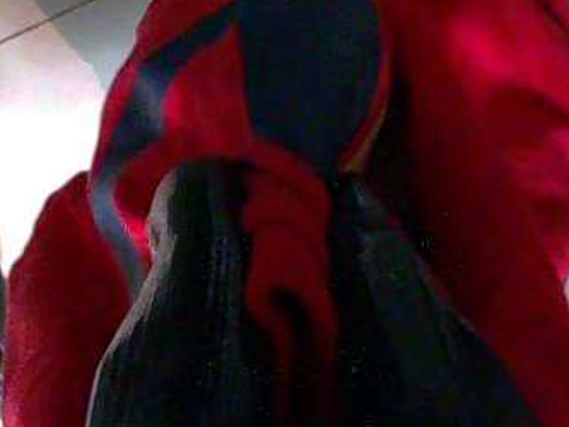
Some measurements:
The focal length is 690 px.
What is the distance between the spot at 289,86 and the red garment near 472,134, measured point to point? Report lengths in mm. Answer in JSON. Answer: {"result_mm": 32}
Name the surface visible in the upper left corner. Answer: a pale tiled floor
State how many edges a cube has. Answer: 12 edges
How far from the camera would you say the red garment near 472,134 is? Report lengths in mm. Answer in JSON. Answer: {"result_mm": 115}
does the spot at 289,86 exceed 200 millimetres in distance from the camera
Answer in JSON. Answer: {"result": false}
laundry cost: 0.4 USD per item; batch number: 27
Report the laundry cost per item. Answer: The laundry cost is 0.4 USD per item.
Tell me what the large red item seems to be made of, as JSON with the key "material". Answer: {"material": "fabric"}
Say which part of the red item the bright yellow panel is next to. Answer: The panel on the red item is dark navy, not bright yellow.
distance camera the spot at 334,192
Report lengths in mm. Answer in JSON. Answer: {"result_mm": 90}
